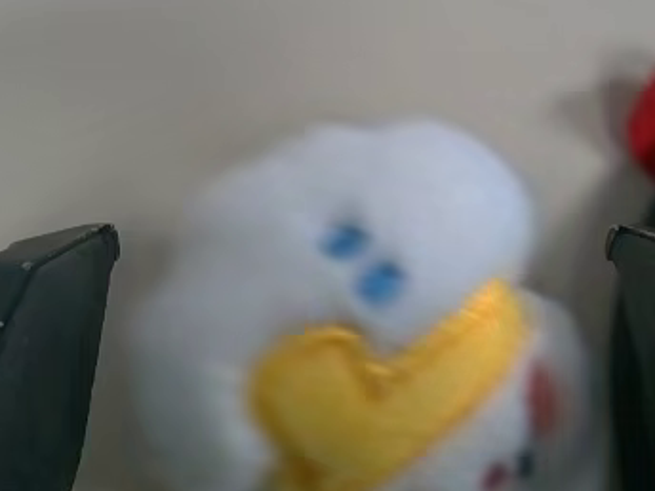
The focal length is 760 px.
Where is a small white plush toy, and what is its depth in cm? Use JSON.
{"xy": [349, 373], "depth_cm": 9.8}
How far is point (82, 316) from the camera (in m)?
0.088
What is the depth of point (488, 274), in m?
0.110
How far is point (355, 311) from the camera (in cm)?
10.2
